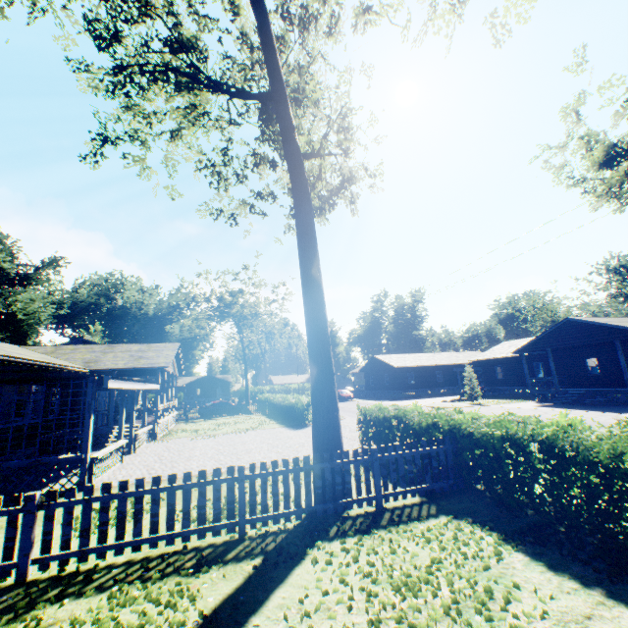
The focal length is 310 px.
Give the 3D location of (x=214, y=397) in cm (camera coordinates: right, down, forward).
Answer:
(-2361, 1989, 7444)

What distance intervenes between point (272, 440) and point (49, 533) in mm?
12184

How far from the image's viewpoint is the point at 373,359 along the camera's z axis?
5225 cm

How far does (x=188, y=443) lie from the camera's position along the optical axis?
17.7 meters

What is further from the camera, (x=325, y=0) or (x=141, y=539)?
(x=325, y=0)

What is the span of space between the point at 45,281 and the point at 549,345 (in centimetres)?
6628

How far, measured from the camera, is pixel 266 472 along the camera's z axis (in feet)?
21.4

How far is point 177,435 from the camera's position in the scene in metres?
21.3

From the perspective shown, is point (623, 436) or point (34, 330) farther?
point (34, 330)

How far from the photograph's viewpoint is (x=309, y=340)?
802 centimetres

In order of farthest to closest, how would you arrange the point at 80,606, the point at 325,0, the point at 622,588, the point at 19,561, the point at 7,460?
1. the point at 325,0
2. the point at 7,460
3. the point at 19,561
4. the point at 80,606
5. the point at 622,588

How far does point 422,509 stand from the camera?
22.4ft

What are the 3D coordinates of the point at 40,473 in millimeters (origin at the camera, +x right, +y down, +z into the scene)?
(-10947, 6387, 12578)

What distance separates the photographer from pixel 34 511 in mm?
5305

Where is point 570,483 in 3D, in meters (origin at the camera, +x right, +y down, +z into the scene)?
(4.26, 2.81, 5.22)

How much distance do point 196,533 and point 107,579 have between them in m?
1.43

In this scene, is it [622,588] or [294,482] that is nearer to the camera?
[622,588]

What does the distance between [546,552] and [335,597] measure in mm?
3438

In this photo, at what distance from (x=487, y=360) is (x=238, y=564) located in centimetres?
4116

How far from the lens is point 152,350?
23.1 m

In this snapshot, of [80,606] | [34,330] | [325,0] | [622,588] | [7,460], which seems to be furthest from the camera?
[34,330]

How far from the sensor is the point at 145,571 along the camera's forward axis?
513 cm

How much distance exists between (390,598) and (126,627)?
335 centimetres
